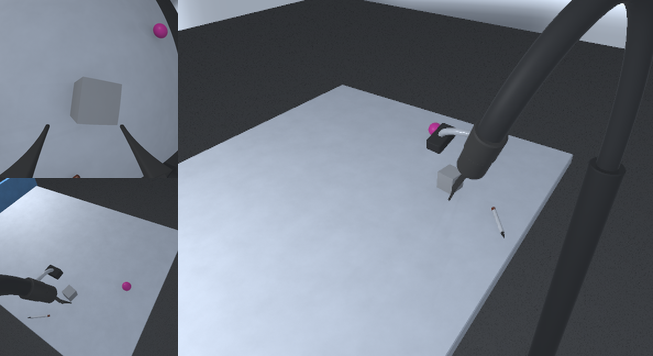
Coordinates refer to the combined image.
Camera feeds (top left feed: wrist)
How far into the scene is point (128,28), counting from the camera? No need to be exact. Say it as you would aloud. nineteen centimetres
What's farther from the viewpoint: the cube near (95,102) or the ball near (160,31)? the ball
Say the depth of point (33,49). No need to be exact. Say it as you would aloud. thirteen centimetres
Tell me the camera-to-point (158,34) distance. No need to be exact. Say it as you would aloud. twenty centimetres
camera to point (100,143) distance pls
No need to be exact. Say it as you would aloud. fifteen centimetres
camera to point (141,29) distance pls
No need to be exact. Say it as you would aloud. twenty centimetres
